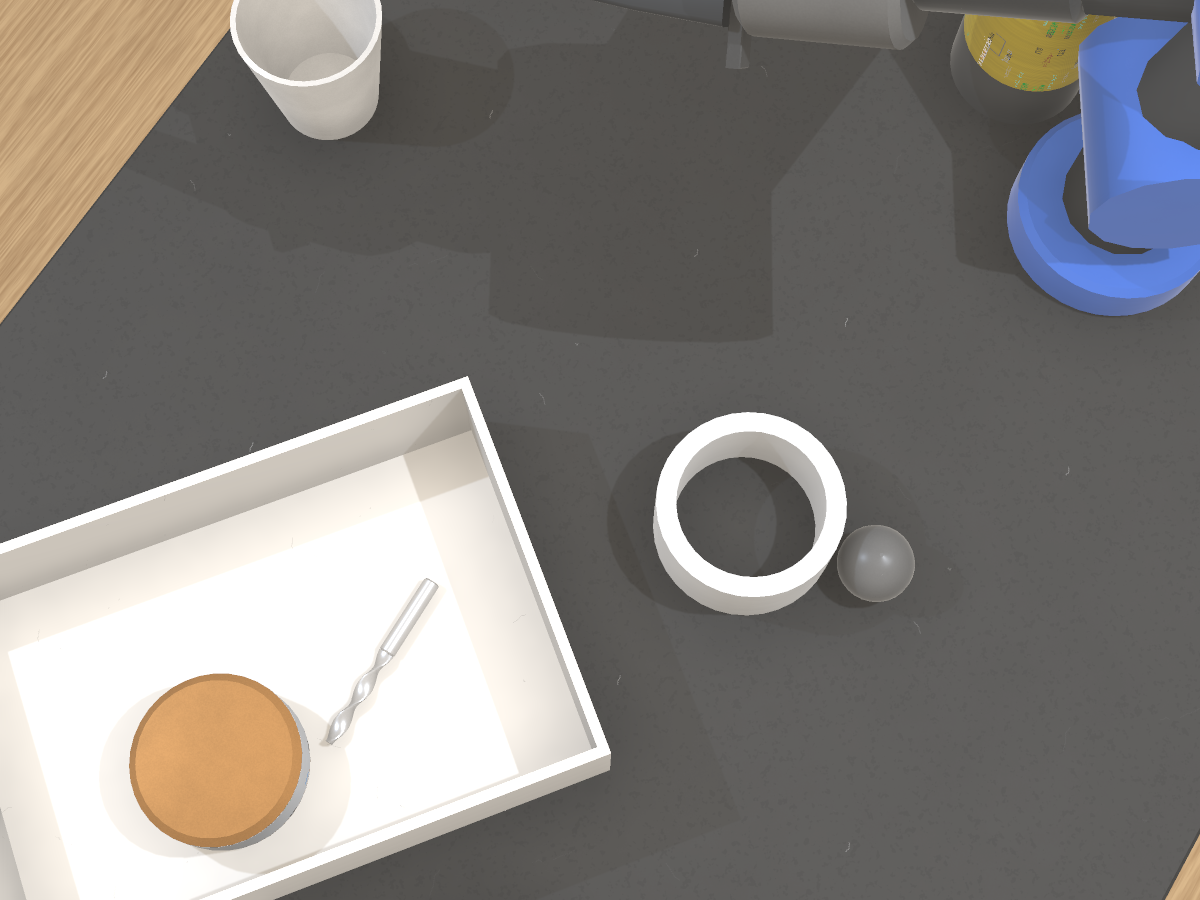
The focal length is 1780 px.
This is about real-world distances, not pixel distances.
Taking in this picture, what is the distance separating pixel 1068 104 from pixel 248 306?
1.562 ft

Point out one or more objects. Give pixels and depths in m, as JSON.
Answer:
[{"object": "ball", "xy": [875, 563], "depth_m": 0.898}, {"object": "cup", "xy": [311, 55], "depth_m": 1.015}]

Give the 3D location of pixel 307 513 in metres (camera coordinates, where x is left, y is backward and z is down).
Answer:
(0.155, -0.942, 0.034)

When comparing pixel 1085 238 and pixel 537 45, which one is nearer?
pixel 1085 238

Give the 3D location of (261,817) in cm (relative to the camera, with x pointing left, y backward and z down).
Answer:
(16.4, -86.4, 17.9)

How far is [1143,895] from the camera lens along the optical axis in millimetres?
892

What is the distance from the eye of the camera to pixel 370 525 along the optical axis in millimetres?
941

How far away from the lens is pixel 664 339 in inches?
38.31

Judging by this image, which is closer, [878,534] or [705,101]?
[878,534]

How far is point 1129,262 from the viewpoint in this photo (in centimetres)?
94.9

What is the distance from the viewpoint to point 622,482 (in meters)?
0.951

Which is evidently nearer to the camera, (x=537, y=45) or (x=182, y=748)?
(x=182, y=748)

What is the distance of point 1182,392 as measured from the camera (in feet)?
3.167

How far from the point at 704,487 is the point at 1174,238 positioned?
27.1 cm

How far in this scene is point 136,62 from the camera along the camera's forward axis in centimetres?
192.0

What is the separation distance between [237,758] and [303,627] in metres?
0.083

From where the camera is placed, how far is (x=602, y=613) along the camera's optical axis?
931mm

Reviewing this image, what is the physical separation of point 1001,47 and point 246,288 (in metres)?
0.428
